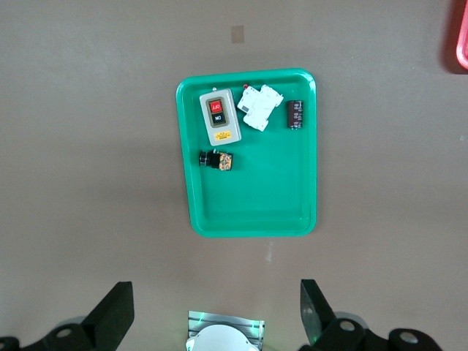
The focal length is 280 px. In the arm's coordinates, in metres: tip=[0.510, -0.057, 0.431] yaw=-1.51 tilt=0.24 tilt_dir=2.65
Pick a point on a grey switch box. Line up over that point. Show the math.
Grey switch box: pixel (220, 117)
Going straight down, the gripper lands at: (258, 148)
Gap right in the image ≈ -0.066 m
Gap up in the image ≈ 0.066 m
Image right, in the arm's axes = (cos(yaw), sin(yaw)) = (cos(-1.51), sin(-1.51)) = (0.061, -0.998)
Image up, in the arm's axes = (-sin(yaw), cos(yaw)) = (0.998, 0.061)
Move = gap right · image right + gap up · image up = -0.066 · (0.061, -0.998) + 0.066 · (0.998, 0.061) = (0.062, 0.070) m
Goal = tip + move = (0.510, -0.057) + (0.062, 0.070) = (0.572, 0.013) m
Length of the move = √(0.062² + 0.070²) = 0.094 m
Lined up to begin with (within 0.02 m)? 0.094 ≥ 0.02, so no
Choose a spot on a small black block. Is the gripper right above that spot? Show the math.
Small black block: pixel (295, 115)
Going straight down, the gripper lands at: (258, 148)
Gap right in the image ≈ 0.070 m
Gap up in the image ≈ 0.067 m
Image right, in the arm's axes = (cos(yaw), sin(yaw)) = (cos(-1.51), sin(-1.51)) = (0.061, -0.998)
Image up, in the arm's axes = (-sin(yaw), cos(yaw)) = (0.998, 0.061)
Move = gap right · image right + gap up · image up = 0.070 · (0.061, -0.998) + 0.067 · (0.998, 0.061) = (0.071, -0.066) m
Goal = tip + move = (0.510, -0.057) + (0.071, -0.066) = (0.581, -0.123) m
Length of the move = √(0.071² + (-0.066)²) = 0.097 m
Lined up (within 0.02 m)? 0.097 ≥ 0.02, so no
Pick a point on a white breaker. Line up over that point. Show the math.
White breaker: pixel (262, 107)
Going straight down, the gripper lands at: (258, 148)
Gap right in the image ≈ 0.009 m
Gap up in the image ≈ 0.082 m
Image right, in the arm's axes = (cos(yaw), sin(yaw)) = (cos(-1.51), sin(-1.51)) = (0.061, -0.998)
Image up, in the arm's axes = (-sin(yaw), cos(yaw)) = (0.998, 0.061)
Move = gap right · image right + gap up · image up = 0.009 · (0.061, -0.998) + 0.082 · (0.998, 0.061) = (0.082, -0.004) m
Goal = tip + move = (0.510, -0.057) + (0.082, -0.004) = (0.592, -0.061) m
Length of the move = √(0.082² + (-0.004)²) = 0.082 m
Lined up to begin with (within 0.02 m)? 0.082 ≥ 0.02, so no
